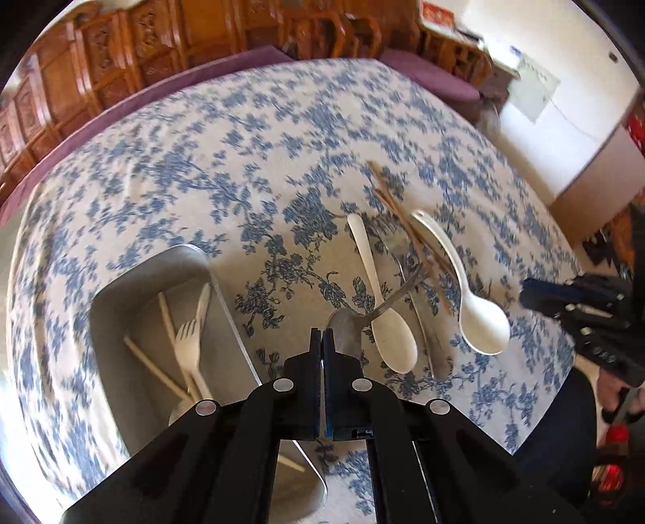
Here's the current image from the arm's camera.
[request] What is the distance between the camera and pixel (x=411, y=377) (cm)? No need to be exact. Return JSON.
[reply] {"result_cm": 19}
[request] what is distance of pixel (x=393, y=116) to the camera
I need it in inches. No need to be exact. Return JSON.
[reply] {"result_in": 14}
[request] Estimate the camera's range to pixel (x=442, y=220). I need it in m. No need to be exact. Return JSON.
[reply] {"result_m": 0.26}
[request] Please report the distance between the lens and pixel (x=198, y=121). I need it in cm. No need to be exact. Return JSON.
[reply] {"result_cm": 31}
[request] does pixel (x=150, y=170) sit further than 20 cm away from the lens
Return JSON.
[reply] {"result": true}
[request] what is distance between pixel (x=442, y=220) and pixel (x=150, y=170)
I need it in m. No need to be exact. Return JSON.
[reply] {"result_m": 0.39}
